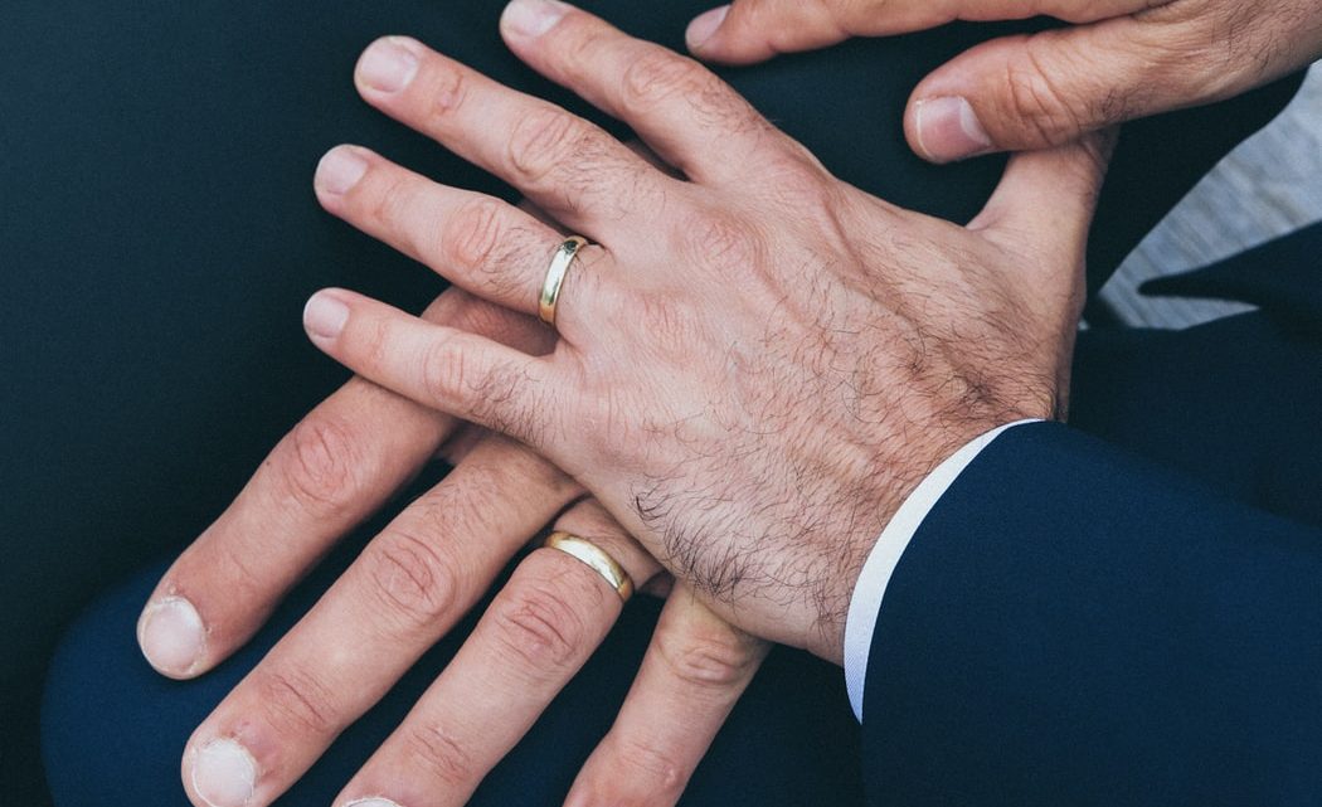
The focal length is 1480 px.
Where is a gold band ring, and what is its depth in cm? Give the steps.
Pixel: (593, 562)
Endpoints: (553, 531), (632, 589)
Span in pixels = sqrt((632 - 553)^2 + (589 - 531)^2) = 98 px
Real span ≈ 2.1 cm
Depth = focal length * real span / span in pixels = 1480 * 2.1 / 98 = 31.7 cm
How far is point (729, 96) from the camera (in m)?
0.329
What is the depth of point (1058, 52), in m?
0.328
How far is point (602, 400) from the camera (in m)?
0.308
